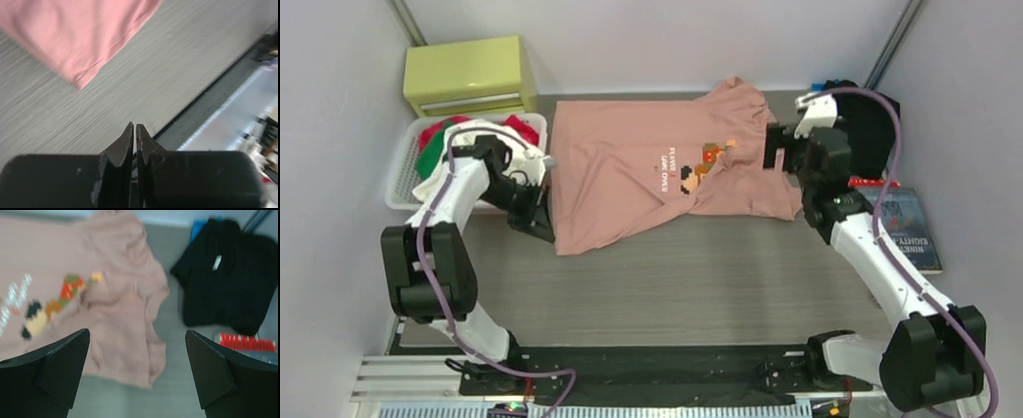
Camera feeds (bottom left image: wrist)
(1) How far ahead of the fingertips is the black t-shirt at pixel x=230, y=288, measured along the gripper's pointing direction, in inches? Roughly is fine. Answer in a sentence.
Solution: The forward distance from the fingertips along the approach axis to the black t-shirt at pixel x=230, y=288 is 8 in.
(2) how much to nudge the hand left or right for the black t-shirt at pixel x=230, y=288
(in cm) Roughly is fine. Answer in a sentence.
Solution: For the fingers to line up with the black t-shirt at pixel x=230, y=288, the hand should shift 20 cm to the right.
